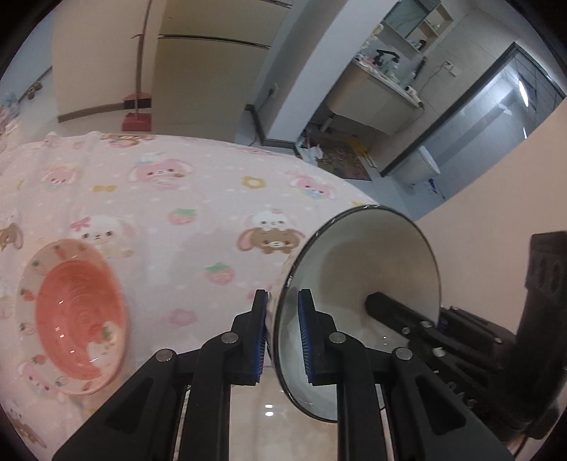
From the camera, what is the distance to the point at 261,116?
142.2 cm

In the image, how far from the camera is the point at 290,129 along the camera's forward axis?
4.497 feet

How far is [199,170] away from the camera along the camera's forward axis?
27.9 centimetres

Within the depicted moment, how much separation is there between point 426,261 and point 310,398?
0.389ft

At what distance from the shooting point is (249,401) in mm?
172

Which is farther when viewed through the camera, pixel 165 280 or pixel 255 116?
pixel 255 116

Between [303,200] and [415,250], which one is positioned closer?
[415,250]

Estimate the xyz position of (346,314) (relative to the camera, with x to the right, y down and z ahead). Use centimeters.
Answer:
(4.5, 5.4, 14.5)

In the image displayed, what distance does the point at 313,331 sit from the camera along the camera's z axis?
0.275 ft

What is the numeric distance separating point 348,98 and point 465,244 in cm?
120.8

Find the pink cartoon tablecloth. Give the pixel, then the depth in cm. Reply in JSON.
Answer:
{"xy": [198, 199], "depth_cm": 26.0}

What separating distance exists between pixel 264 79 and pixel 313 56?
597 millimetres

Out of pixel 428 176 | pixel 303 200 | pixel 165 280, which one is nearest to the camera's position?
pixel 165 280

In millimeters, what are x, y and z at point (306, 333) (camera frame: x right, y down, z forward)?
(10, 39, 84)

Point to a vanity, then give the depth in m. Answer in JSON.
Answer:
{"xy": [375, 96], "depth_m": 1.161}

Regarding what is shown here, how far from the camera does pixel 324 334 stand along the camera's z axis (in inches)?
3.24

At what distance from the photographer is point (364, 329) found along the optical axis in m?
0.144

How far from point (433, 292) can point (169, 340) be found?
0.236 meters

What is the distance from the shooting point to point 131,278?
0.187 m
